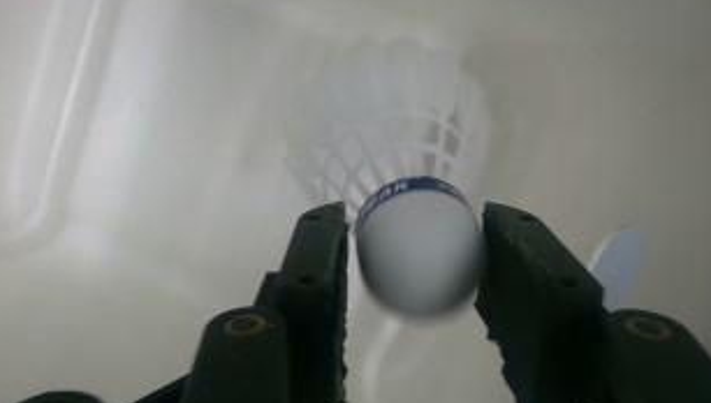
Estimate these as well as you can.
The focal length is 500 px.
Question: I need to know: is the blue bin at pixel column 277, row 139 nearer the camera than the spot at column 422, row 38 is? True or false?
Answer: I'd need a view that shows the blue bin, and this one doesn't.

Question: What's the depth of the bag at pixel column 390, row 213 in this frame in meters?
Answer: This photo doesn't show any bag.

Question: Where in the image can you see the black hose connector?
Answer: I can't tell, because I don't see any black hose connector.

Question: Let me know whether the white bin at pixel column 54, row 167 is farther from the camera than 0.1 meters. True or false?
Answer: True.

